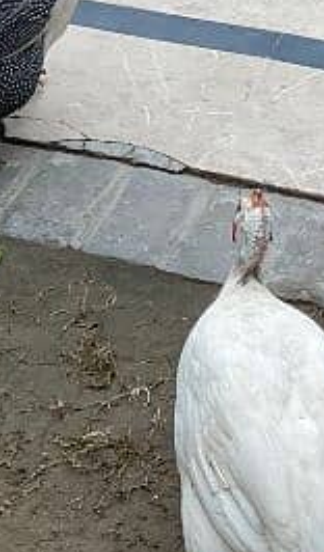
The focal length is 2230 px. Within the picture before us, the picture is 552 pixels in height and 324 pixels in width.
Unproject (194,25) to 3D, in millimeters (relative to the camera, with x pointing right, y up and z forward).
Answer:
(98, 758, 6745)

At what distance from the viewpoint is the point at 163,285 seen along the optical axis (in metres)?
5.73

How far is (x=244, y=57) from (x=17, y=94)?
0.92m

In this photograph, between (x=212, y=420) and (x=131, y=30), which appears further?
(x=131, y=30)

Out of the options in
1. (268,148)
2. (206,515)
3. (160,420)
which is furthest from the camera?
(268,148)

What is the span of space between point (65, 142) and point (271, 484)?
213 centimetres

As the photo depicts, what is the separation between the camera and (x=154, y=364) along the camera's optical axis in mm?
5447

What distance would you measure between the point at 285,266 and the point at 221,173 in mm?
455

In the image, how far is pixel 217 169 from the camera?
612 centimetres

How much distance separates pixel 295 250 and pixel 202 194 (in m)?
0.35

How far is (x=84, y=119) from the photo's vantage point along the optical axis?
20.8 ft

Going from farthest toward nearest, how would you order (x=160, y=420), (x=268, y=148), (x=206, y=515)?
(x=268, y=148), (x=160, y=420), (x=206, y=515)

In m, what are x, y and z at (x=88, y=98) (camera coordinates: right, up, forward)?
(-0.21, 0.51, 6.41)

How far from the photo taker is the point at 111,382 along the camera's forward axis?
17.6ft

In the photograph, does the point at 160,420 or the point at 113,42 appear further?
the point at 113,42

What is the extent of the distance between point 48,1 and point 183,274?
0.83 m

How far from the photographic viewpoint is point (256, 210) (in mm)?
4796

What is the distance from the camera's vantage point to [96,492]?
505cm

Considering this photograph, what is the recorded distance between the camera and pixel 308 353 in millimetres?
4592

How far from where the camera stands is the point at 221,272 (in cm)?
576

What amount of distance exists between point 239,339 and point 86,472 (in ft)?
2.21

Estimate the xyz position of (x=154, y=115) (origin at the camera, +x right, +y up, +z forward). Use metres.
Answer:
(-0.02, 0.46, 6.33)

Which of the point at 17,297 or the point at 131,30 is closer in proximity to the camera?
the point at 17,297
